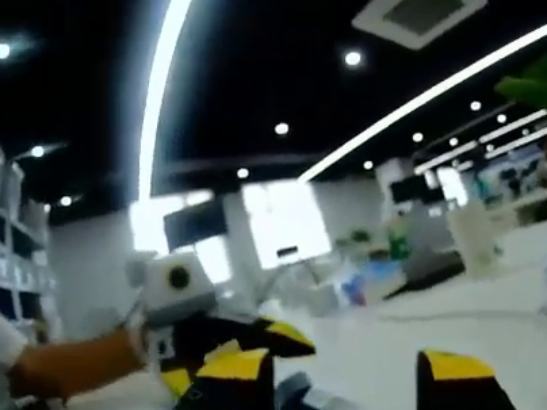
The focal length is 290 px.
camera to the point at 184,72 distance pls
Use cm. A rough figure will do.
260
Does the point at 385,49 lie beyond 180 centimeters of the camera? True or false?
True.
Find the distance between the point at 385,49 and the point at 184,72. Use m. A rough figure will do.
2.17
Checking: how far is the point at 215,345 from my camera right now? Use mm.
260
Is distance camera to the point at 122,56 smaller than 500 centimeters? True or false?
True.
